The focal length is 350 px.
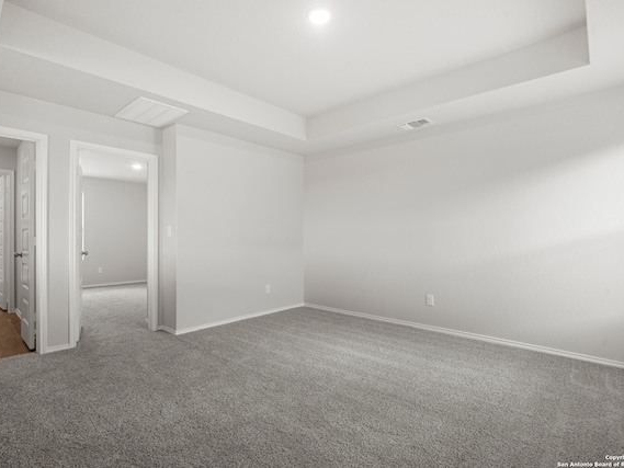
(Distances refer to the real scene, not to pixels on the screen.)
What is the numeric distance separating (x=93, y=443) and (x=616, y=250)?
395 cm

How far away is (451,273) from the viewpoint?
12.8 feet

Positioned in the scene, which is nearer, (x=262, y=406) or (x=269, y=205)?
(x=262, y=406)

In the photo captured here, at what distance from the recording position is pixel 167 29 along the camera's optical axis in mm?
2513

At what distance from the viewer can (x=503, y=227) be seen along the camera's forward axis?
3556mm

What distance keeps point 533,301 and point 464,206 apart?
1.12 metres

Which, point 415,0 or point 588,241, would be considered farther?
point 588,241

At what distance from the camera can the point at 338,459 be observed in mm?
1686

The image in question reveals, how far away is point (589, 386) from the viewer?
2578 mm

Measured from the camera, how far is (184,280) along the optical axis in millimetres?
3828

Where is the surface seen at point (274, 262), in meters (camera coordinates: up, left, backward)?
(-0.40, 0.52, -4.90)

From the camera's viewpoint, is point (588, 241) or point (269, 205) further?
point (269, 205)

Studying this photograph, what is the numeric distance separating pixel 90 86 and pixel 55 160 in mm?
853

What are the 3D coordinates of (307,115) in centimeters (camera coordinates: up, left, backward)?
(148, 6, -440)

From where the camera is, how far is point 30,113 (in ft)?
9.86

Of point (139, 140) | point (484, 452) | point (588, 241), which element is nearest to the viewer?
point (484, 452)

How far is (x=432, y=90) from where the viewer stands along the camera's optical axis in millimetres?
3374

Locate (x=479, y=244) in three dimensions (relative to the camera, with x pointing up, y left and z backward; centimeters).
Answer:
(-11, -173, -371)

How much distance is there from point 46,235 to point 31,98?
120 cm

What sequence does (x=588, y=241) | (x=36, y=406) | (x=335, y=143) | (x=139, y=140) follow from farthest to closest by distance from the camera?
(x=335, y=143)
(x=139, y=140)
(x=588, y=241)
(x=36, y=406)

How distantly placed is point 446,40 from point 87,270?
24.3 feet

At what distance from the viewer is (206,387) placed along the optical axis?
8.02 feet

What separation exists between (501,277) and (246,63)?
3.16 meters
